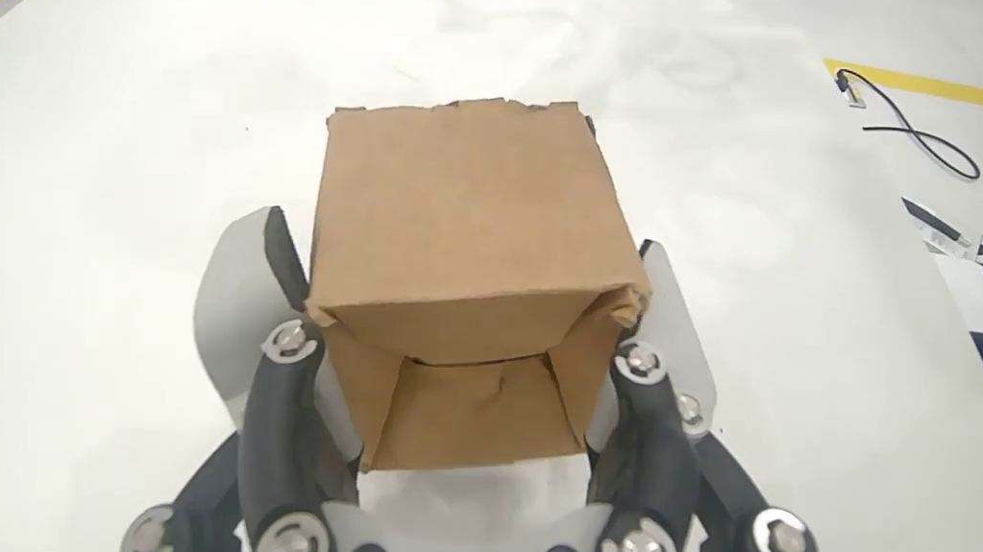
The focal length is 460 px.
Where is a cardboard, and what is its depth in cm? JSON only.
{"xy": [479, 279], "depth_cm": 10.0}
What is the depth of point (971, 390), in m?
0.188
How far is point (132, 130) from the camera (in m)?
0.242
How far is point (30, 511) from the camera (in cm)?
13.5
